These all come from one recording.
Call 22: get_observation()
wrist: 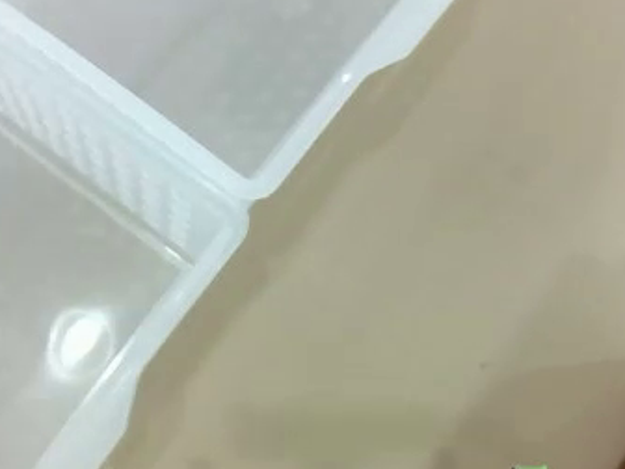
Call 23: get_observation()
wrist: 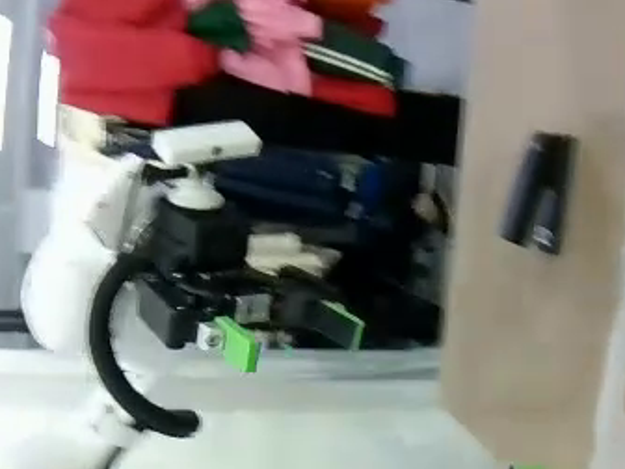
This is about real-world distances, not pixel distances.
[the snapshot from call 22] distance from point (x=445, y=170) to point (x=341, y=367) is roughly 95mm
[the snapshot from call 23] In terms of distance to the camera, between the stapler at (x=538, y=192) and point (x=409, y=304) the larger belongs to point (x=409, y=304).
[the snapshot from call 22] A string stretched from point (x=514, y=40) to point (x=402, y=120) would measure 76mm.
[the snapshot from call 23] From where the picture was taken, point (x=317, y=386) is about 2021mm away.
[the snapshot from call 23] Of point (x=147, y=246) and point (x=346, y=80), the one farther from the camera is point (x=346, y=80).
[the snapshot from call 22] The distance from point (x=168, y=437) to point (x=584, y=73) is 255mm.
